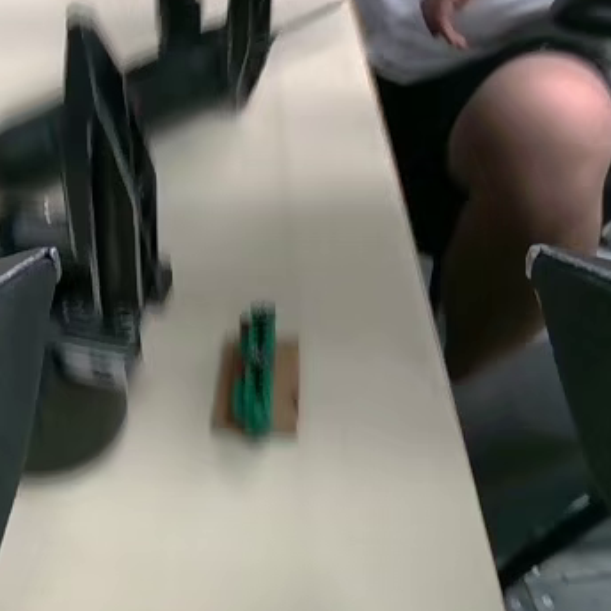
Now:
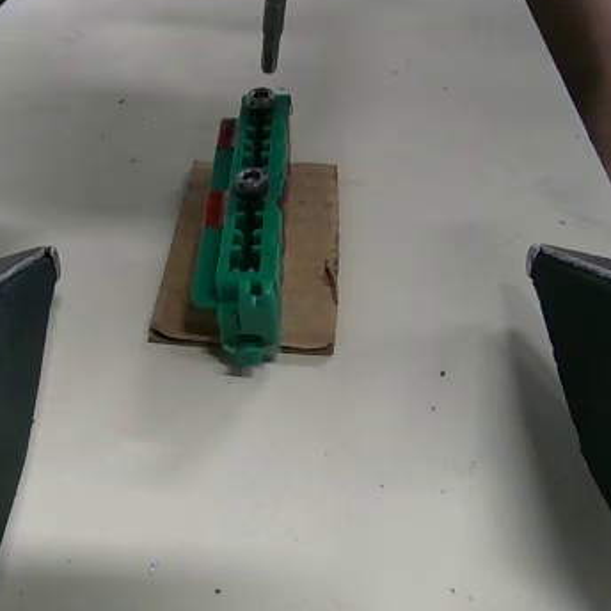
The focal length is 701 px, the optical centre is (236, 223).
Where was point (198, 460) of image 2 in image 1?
[236, 484]
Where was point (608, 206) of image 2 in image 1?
[434, 362]
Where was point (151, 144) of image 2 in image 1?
[202, 323]
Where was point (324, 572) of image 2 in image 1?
[290, 529]
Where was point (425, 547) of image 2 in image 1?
[332, 519]
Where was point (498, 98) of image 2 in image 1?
[387, 296]
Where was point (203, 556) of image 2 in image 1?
[240, 523]
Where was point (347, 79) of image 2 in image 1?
[306, 282]
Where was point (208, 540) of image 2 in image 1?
[242, 517]
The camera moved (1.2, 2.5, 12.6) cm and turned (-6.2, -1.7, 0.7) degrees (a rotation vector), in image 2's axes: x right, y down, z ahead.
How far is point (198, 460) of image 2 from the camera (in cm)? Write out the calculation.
Match in image 1: (236, 484)
Lens distortion: small
Corrected for the turn = (236, 484) rotated by (6.2, 1.7, -0.7) degrees = (259, 401)
Shift in x = 259 - 198 = 61 px
Pixels from centre = 259 - 236 = 23 px
Depth = (focal length · move right - pixels from centre · move ahead) / shift = (701 · 1.2 - 23 · 12.6) / 61 = (841.2 - 289.8) / 61 = 551.4 / 61 = 9.0 cm
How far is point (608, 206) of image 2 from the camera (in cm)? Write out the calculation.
Match in image 1: (434, 362)
Lens distortion: small
Corrected for the turn = (434, 362) rotated by (6.2, 1.7, -0.7) degrees = (455, 283)
Shift in x = 455 - 608 = -153 px
Pixels from centre = 455 - 236 = 219 px
Depth = (focal length · move right - pixels from centre · move ahead) / shift = (701 · 1.2 - 219 · 12.6) / (-153) = (841.2 - 2759.4) / (-153) = -1918.2 / (-153) = 12.5 cm
